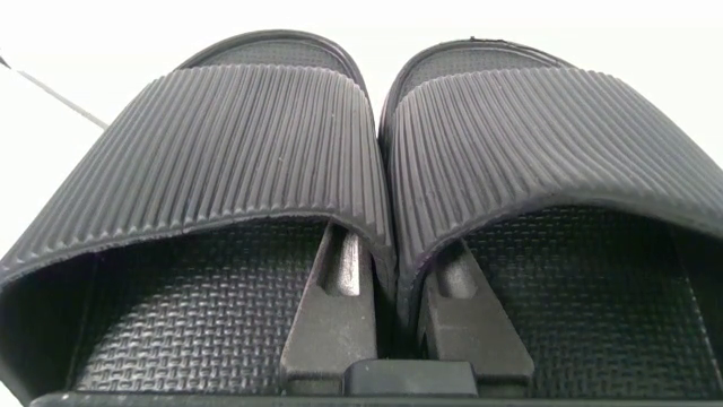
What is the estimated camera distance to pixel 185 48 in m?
0.358

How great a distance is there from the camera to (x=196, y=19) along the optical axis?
336 millimetres

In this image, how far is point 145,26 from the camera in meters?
0.369
